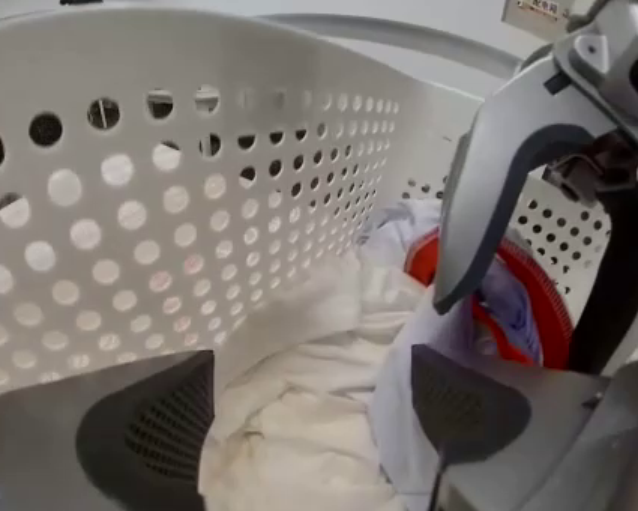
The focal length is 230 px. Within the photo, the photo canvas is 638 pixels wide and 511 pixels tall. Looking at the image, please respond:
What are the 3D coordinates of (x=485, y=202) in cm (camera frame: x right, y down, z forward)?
(5.9, -1.8, 6.9)

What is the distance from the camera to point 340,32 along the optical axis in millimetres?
1324

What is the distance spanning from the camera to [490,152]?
0.065 m

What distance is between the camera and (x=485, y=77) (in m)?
1.100

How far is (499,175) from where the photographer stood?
0.064m

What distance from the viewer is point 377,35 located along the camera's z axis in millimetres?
1239

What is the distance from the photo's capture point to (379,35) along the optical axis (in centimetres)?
123.6

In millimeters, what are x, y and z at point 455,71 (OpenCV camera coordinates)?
(996, -1294, 1177)

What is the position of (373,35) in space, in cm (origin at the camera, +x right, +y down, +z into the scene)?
(43.0, -166.4, 125.1)

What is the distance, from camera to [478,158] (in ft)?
0.225

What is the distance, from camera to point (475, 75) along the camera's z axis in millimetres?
1130

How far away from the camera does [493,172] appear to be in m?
0.065
